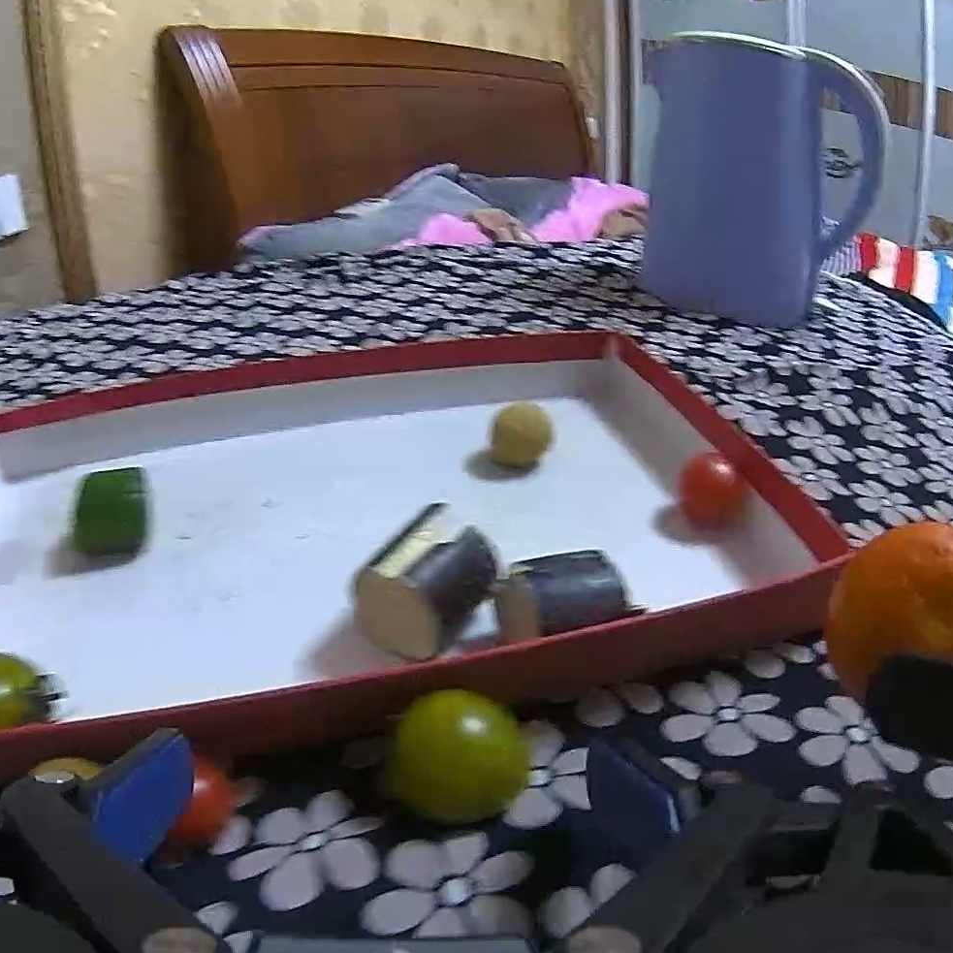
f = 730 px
### The arm sets a ruler down so it separates the yellow ball at (521, 428) from the green chunk at (111, 499). Which side of the ruler is the yellow ball at (521, 428) on in the image, left or right?
right

### If the robot grabbed the green chunk at (111, 499) when it meant to grab the round green tomato at (456, 757), did it err to the left or right?
left

### Which side edge, right or left, could the red-rimmed white tray at (289, 468) reach only after the longer sideways trip?
right

